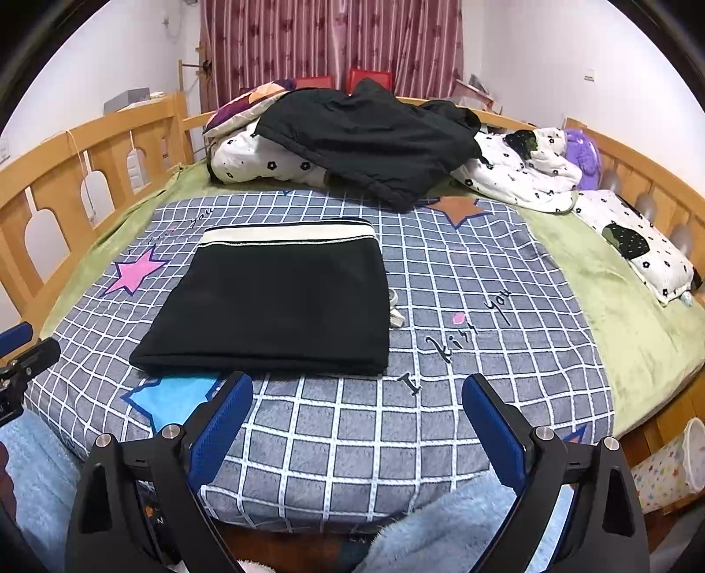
[request] Of the point at (x=467, y=79) and the point at (x=390, y=399), which one is farther from the camera?
[reply] The point at (x=467, y=79)
[request] ok so the point at (x=496, y=92) and the point at (x=157, y=449), which one is further away from the camera in this shot
[reply] The point at (x=496, y=92)
[request] Estimate the distance between the camera and the point at (x=424, y=231).
[reply] 21.0 in
[request] Is distance camera to the point at (x=333, y=74) smaller than 41 in? Yes or no?
[reply] No
